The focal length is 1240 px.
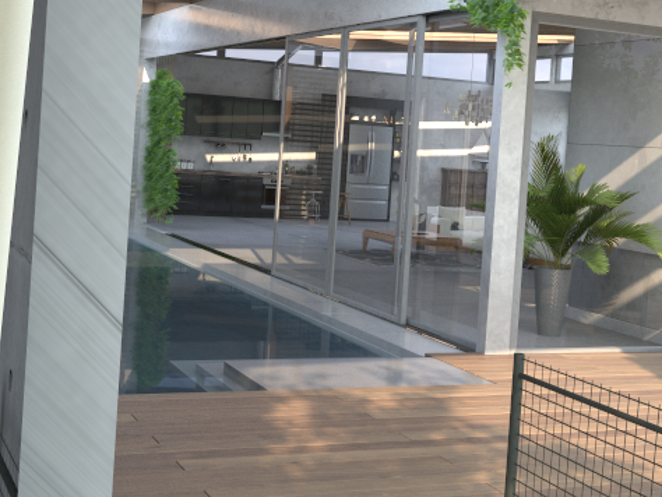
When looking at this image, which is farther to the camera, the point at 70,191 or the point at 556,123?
the point at 556,123

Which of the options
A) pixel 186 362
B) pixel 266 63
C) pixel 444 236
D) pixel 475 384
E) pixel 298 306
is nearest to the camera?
pixel 475 384

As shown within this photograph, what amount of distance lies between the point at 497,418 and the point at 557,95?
3249mm

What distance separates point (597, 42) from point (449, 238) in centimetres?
203

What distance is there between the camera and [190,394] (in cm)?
751

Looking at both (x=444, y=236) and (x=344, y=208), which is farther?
(x=344, y=208)

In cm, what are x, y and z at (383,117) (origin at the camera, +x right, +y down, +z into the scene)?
(48, -121, 1144)

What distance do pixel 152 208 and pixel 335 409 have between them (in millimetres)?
13768

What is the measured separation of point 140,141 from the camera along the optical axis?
2108 centimetres

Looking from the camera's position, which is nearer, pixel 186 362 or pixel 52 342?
pixel 52 342

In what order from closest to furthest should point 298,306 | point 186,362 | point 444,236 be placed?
point 186,362 → point 444,236 → point 298,306

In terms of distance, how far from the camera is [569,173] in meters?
9.62

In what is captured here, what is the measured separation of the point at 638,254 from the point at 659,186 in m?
0.59

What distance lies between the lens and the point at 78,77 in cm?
188

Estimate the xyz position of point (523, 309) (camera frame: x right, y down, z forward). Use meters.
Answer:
(1.50, 0.48, 9.60)

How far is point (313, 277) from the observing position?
42.8ft

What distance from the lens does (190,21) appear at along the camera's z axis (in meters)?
18.2

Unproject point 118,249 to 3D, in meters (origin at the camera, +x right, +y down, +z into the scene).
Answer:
(-0.32, 0.00, 1.92)

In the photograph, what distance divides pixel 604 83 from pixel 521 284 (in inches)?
68.4

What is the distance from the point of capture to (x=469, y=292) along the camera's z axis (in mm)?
9908

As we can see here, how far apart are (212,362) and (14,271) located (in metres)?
5.99

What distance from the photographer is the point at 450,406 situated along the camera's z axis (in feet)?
24.6

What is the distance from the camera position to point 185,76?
78.3 feet
